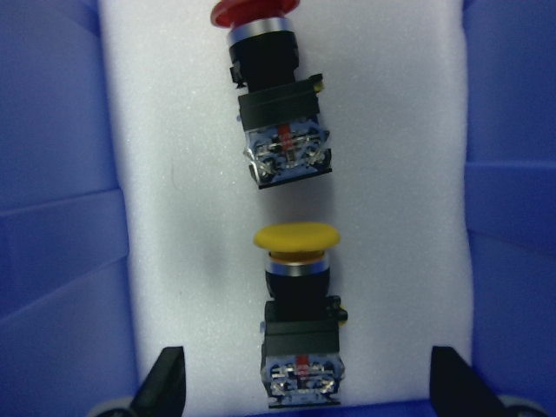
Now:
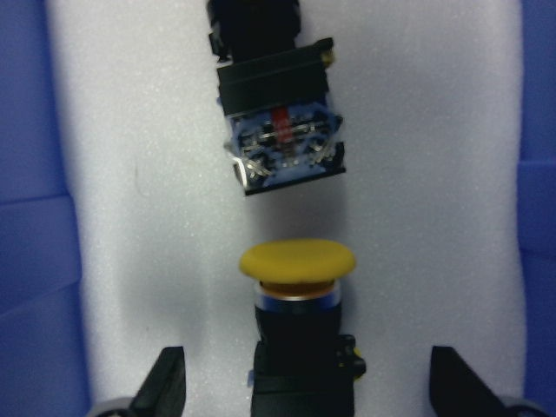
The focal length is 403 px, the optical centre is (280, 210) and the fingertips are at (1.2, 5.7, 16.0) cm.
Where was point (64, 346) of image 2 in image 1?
[115, 306]
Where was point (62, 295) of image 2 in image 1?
[114, 267]
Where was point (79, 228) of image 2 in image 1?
[127, 214]
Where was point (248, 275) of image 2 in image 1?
[259, 248]
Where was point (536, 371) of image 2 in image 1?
[482, 326]
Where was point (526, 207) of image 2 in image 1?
[472, 198]
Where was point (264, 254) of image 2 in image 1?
[271, 233]
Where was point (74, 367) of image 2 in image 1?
[123, 323]
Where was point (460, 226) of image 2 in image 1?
[421, 212]
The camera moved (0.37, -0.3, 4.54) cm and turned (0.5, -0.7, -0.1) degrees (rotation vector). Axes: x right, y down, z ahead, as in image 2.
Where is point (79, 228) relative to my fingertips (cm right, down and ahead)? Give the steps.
In image 1: (127, 214)
Lens distortion: small
With the camera's turn undone = (127, 214) rotated by (-0.5, 0.7, 0.1) degrees = (133, 217)
Disparity in x = 133 - 79 = 54 px
Pixels from centre = 133 - 280 = -147 px
Depth = (focal length * move right - pixels from centre * move ahead) / disparity = (403 * 0.37 - (-147) * 4.54) / 54 = (149.11 - (-667.38)) / 54 = 816.49 / 54 = 15.1 cm
Right of the camera = (x - centre x) * depth / focal length = (79 - 280) * 15.1 / 403 = -7.5 cm
Down from the camera = (y - centre y) * depth / focal length = (228 - 210) * 15.1 / 403 = 0.7 cm
Offset = (right, down, depth) - fingertips = (-7.5, 0.7, 15.1) - (1.2, 5.7, 16.0) = (-8.7, -5.0, -0.9) cm
Between the fingers? no
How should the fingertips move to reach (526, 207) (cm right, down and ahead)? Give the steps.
In image 1: (472, 198)
Lens distortion: small
With the camera's turn undone = (472, 198) rotated by (-0.5, 0.7, 0.1) degrees = (478, 202)
Disparity in x = 478 - 526 = -48 px
Pixels from centre = 478 - 280 = 198 px
Depth = (focal length * move right - pixels from centre * move ahead) / disparity = (403 * 0.37 - 198 * 4.54) / (-48) = (149.11 - 898.92) / (-48) = -749.81 / (-48) = 15.6 cm
Right of the camera = (x - centre x) * depth / focal length = (526 - 280) * 15.6 / 403 = 9.5 cm
Down from the camera = (y - centre y) * depth / focal length = (207 - 210) * 15.6 / 403 = -0.1 cm
Offset = (right, down, depth) - fingertips = (9.5, -0.1, 15.6) - (1.2, 5.7, 16.0) = (8.3, -5.8, -0.4) cm
Between the fingers? no
